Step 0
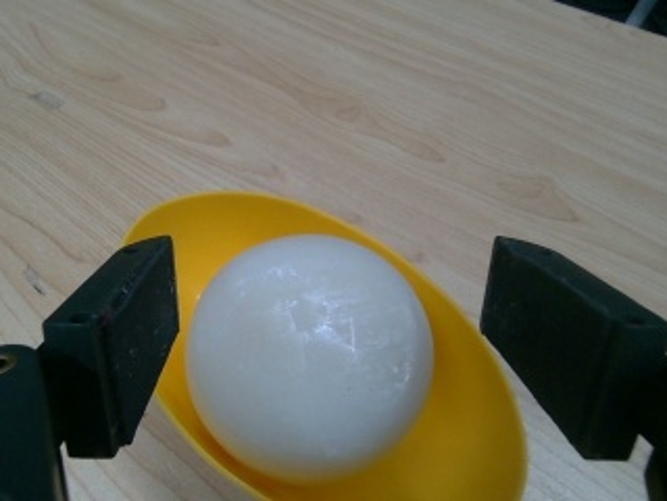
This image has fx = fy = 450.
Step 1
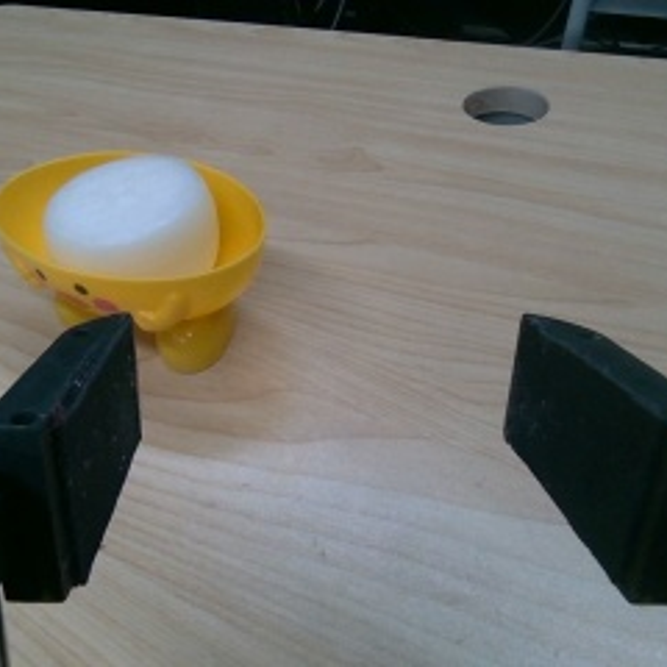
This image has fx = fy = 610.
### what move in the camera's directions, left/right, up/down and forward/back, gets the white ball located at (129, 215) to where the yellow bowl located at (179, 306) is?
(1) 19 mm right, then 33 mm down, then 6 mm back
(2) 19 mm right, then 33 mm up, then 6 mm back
(1)

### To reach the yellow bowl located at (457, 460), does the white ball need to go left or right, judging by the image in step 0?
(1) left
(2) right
(2)

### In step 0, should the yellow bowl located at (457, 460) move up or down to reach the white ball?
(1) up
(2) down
(1)

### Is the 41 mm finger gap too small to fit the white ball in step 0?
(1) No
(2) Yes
(2)

